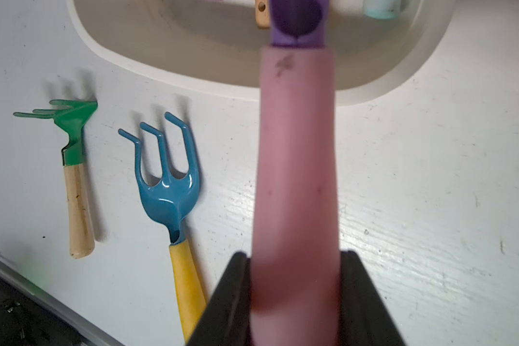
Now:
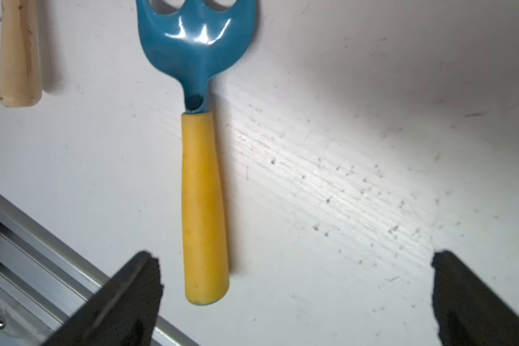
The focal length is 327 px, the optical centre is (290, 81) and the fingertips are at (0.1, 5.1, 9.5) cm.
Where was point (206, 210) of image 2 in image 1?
[191, 305]
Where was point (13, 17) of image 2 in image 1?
[73, 203]
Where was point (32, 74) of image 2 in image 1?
[88, 235]
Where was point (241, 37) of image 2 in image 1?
[193, 192]
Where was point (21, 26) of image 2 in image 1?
[78, 207]
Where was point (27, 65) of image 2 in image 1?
[84, 230]
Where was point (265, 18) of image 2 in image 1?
[206, 176]
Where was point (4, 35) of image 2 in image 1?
[70, 214]
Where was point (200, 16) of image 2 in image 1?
[170, 184]
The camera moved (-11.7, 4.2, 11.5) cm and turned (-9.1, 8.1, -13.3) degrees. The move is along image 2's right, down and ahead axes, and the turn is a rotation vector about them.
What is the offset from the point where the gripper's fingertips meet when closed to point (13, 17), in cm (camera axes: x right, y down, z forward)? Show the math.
Same point in image 1: (73, 203)
Lens distortion: small, but non-square pixels can throw off triangulation
Depth ≈ 19.8 cm
Right of the camera ≈ -16.8 cm
Down from the camera ≈ -3.6 cm
Offset = (right, down, depth) − fingertips = (-16.8, -3.6, 19.8) − (0.1, 5.1, 9.5) = (-16.9, -8.7, 10.3) cm
Would closing now pinch that exact spot? no
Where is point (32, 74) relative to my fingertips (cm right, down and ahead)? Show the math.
Same point in image 1: (88, 235)
Lens distortion: small, but non-square pixels can throw off triangulation
Depth ≈ 20.4 cm
Right of the camera = (x − centre x) × depth ÷ focal length = (32 − 290) × 20.4 ÷ 327 = -16.1 cm
Down from the camera = (y − centre y) × depth ÷ focal length = (74 − 81) × 20.4 ÷ 327 = -0.4 cm
Offset = (right, down, depth) − fingertips = (-16.1, -0.4, 20.4) − (0.1, 5.1, 9.5) = (-16.2, -5.5, 10.9) cm
Would closing now pinch that exact spot? no
